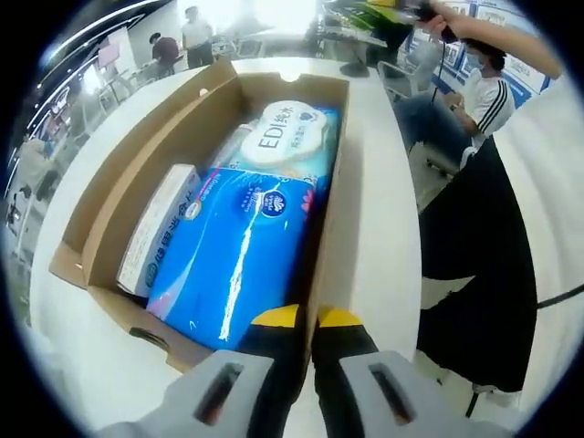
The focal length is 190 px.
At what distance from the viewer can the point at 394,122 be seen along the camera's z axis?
30.0 cm

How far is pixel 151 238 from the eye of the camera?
109mm

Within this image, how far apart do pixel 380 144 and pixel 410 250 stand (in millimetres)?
168

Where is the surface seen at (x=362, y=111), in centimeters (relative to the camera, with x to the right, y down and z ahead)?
(11.3, -20.8, 30.8)

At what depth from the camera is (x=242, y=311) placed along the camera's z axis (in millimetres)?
99

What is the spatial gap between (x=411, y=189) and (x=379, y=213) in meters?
0.069

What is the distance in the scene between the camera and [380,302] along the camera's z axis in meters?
0.158

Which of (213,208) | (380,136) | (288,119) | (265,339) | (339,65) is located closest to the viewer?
(265,339)

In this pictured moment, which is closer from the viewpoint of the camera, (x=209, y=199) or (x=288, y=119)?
(x=209, y=199)

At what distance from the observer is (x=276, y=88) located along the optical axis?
0.678 feet

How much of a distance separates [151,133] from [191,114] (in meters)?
0.153

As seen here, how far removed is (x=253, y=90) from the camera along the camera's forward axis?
0.692ft

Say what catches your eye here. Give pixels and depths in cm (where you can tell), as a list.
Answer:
- small white carton (160, 228): 11.5 cm
- open shoe box (99, 195)
- white lid (288, 132): 16.7 cm
- white table (374, 201): 21.1 cm
- blue soft tissue pack (242, 250): 11.4 cm

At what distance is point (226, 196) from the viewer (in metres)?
0.132

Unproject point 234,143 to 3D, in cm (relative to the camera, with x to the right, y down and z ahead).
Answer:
(-8.1, -9.3, 20.5)

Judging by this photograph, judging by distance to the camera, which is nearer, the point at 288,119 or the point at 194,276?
the point at 194,276

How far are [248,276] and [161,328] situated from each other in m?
0.071

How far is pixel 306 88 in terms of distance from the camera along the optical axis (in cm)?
20.2
